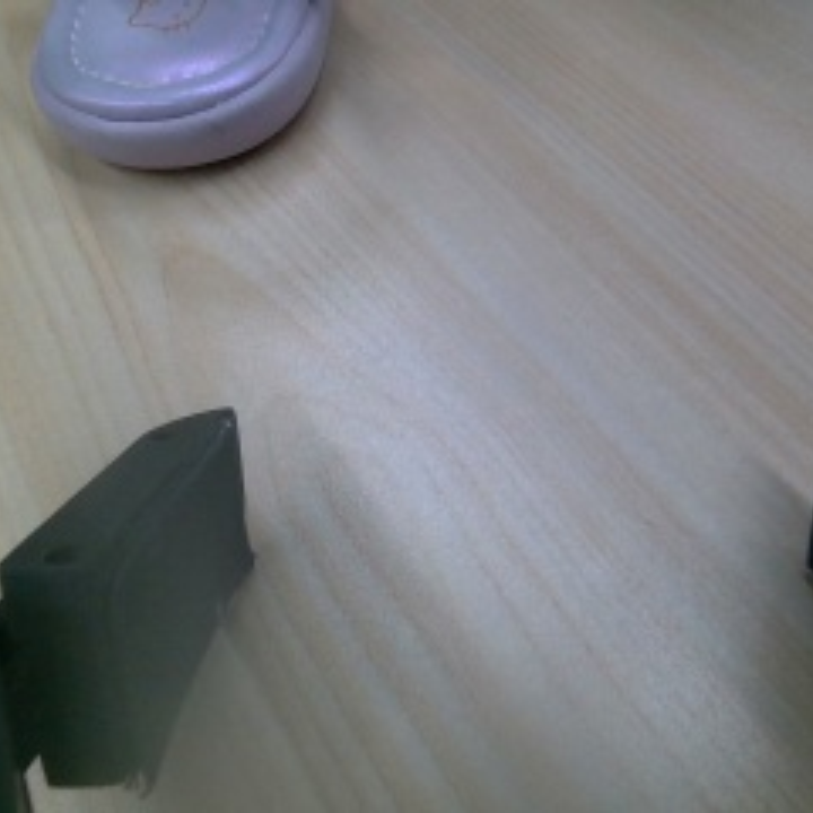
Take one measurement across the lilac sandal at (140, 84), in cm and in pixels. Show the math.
Actual size ≈ 5.1 cm
Opposite edges: (35, 84), (313, 84)
Size in the image = 313 − 35 = 278 px
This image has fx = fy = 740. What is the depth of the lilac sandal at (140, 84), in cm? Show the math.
Distance = focal length × actual size ÷ size in the image = 740 × 5.1 ÷ 278 = 13.6 cm
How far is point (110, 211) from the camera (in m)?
0.14
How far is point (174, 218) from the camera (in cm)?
13.6
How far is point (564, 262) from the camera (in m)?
0.13
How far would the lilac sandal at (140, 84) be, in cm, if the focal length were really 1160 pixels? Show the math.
Distance = focal length × actual size ÷ size in the image = 1160 × 5.1 ÷ 278 = 21.3 cm
